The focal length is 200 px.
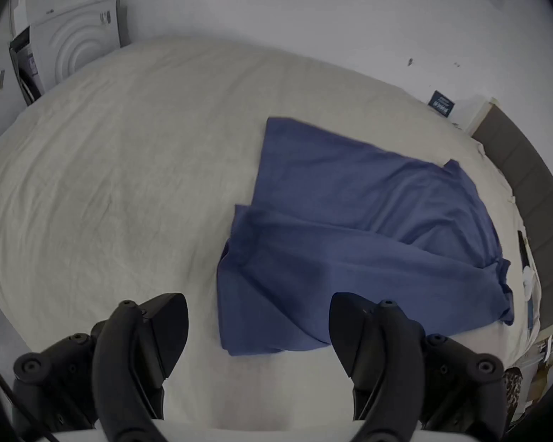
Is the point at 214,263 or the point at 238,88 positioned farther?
the point at 238,88

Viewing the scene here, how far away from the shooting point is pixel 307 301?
0.614 feet

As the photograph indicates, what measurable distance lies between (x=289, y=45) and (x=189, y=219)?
100.4 centimetres

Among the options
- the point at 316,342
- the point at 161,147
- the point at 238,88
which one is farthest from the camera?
the point at 238,88

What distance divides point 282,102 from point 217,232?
308mm

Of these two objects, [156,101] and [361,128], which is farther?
[361,128]

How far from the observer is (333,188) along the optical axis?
10.53 inches

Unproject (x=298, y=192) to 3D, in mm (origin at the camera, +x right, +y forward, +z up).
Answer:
(28, 251, 36)

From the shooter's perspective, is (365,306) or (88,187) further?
(88,187)

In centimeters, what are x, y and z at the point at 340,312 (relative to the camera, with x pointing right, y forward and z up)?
(3.5, 10.0, -5.0)

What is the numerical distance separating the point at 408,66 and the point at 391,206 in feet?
3.273

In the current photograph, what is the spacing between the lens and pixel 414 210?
0.279 meters

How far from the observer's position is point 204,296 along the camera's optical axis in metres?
0.172

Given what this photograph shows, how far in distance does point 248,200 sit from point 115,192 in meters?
0.173

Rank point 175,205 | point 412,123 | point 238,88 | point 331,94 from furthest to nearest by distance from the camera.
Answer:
point 412,123 > point 331,94 > point 238,88 > point 175,205

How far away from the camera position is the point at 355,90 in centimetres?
52.6

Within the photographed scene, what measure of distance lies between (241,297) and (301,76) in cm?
59.9

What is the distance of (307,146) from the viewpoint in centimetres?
29.3

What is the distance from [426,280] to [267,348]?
0.231m

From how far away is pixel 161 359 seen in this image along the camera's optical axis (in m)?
0.066

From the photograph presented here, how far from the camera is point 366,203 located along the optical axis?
0.266 m

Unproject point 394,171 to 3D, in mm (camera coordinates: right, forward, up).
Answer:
(213, 315, 84)

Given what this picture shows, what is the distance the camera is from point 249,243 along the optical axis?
20.4 cm
